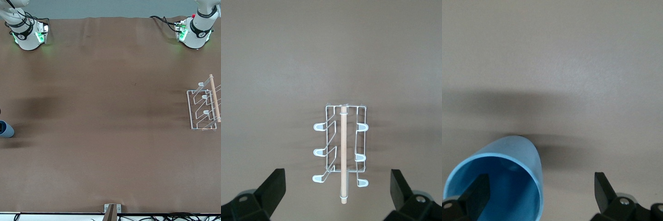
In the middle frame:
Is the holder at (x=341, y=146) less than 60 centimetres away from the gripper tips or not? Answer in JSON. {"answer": true}
